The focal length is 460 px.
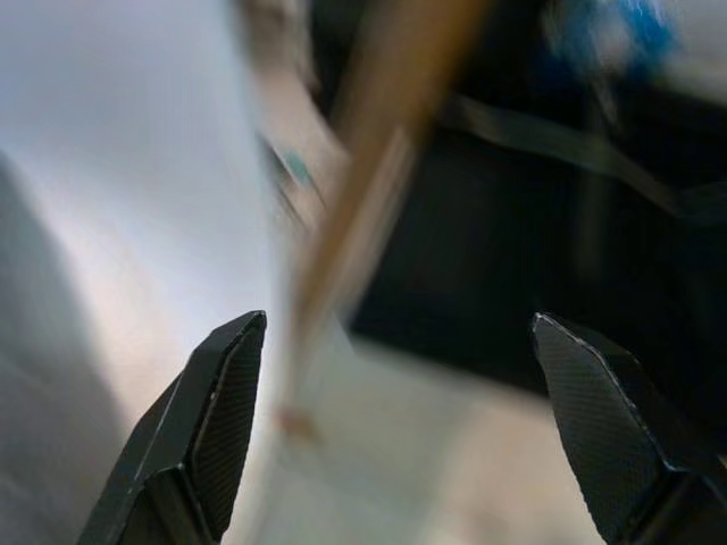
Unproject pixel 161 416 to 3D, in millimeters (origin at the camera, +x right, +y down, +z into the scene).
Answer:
(-30, 22, 68)

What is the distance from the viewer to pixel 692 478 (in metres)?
0.063

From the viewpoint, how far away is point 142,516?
2.39 inches

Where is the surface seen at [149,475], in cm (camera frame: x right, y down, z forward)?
(-3.0, 2.9, 6.5)

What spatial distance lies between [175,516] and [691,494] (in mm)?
73

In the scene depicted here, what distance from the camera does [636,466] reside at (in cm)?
7.2

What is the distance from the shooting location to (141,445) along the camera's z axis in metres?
0.067

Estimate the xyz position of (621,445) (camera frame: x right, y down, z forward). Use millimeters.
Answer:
(43, 29, 76)

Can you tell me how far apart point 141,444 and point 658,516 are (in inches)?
3.03

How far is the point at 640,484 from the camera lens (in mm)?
70

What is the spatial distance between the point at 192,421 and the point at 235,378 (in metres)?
0.010

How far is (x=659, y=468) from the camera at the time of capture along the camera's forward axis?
66 millimetres

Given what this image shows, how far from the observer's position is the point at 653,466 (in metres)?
0.068

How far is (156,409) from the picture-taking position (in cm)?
6.9

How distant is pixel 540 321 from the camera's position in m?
0.109

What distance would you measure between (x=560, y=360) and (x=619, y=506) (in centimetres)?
3.1

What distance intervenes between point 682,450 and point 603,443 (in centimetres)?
1.5

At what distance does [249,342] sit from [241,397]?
12 mm
